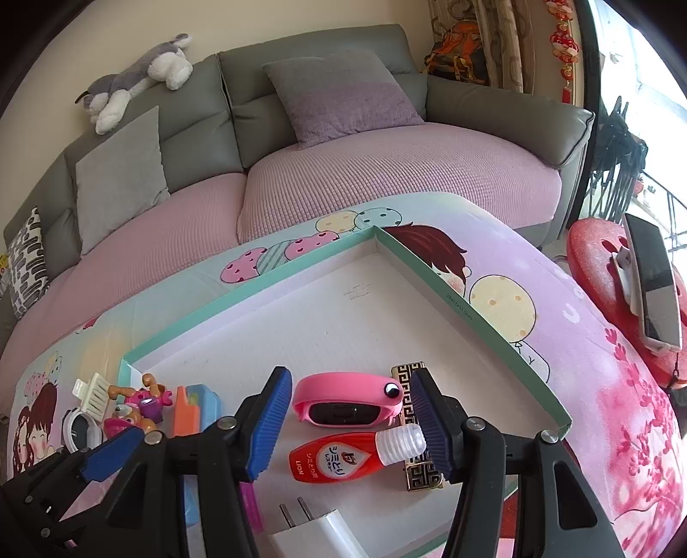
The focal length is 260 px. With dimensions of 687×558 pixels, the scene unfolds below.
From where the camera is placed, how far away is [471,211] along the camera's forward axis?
298mm

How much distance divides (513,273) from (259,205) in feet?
1.364

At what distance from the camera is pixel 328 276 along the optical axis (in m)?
0.247

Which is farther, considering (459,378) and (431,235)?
(431,235)

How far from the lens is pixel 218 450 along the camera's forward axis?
0.062 m

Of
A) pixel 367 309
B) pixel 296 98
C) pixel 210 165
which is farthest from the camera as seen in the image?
pixel 210 165

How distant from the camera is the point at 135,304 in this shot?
11.36 inches

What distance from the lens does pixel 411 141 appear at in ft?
1.744

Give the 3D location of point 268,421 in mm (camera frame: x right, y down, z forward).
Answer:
(-28, 42, 84)

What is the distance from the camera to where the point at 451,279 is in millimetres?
216

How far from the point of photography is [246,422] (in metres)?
0.077

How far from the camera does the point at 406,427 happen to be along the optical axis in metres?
0.120

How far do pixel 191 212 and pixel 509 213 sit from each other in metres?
0.703

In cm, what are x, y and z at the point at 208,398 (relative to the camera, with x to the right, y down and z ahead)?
(-10.0, 6.8, 16.1)

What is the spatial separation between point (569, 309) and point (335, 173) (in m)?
0.421

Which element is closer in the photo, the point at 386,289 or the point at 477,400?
the point at 477,400

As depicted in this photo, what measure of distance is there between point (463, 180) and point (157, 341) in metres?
0.529

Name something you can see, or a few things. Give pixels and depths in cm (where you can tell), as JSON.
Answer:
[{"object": "sofa", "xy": [387, 172], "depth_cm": 42.5}, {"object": "red bottle", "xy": [339, 462], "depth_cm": 11.9}, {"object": "pink wristband", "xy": [348, 406]}, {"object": "patterned lighter", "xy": [419, 470], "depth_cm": 11.8}, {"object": "phone", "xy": [653, 283]}]
